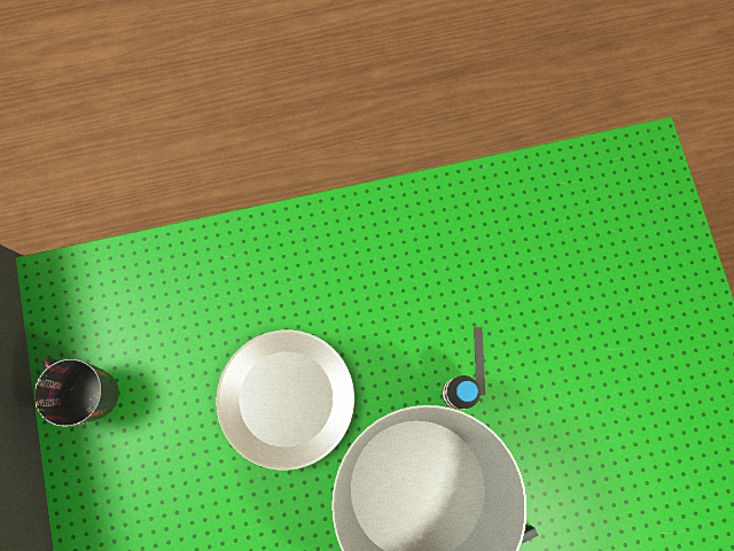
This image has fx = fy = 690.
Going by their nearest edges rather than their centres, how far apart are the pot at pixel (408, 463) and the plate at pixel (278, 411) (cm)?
3.3
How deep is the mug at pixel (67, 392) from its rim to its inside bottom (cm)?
10.2
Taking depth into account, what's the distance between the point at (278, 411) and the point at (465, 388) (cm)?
31.1
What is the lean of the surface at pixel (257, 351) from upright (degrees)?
69
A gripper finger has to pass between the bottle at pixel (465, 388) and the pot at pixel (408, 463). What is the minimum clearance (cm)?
1.9
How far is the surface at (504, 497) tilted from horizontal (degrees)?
84
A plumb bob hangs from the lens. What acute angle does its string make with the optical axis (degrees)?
12
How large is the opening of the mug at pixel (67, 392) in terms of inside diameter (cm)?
9.6
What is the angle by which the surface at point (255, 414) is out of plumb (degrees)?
90
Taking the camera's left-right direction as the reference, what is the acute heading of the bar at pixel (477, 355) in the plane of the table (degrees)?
89
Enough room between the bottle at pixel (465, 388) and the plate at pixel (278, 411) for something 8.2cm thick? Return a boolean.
true
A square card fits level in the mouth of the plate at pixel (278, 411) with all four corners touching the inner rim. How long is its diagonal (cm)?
22.0
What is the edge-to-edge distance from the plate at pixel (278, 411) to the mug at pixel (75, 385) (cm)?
15.9
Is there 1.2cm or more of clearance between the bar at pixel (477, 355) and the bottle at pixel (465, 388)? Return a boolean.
false
